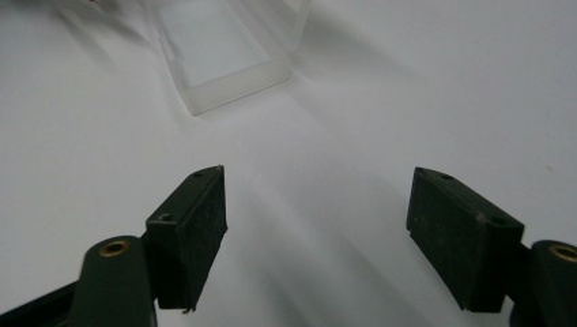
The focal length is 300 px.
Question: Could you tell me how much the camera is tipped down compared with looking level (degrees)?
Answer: 53

